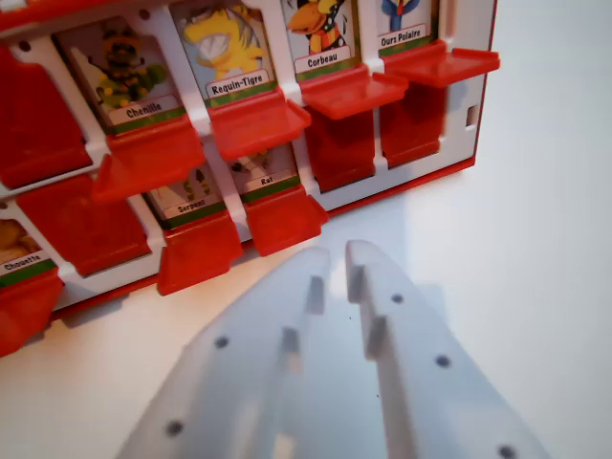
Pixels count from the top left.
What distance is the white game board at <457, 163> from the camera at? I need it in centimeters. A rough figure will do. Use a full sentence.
Measured from the camera, the white game board at <457, 163> is 16 cm away.

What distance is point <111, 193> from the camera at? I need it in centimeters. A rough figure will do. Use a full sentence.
Measured from the camera, point <111, 193> is 8 cm away.

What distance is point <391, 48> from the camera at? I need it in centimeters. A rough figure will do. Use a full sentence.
Measured from the camera, point <391, 48> is 12 cm away.

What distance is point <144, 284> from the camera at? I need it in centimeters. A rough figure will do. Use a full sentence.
Measured from the camera, point <144, 284> is 13 cm away.

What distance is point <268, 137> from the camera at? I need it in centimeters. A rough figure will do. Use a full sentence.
Measured from the camera, point <268, 137> is 8 cm away.

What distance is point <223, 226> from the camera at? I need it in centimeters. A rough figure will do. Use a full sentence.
Measured from the camera, point <223, 226> is 13 cm away.

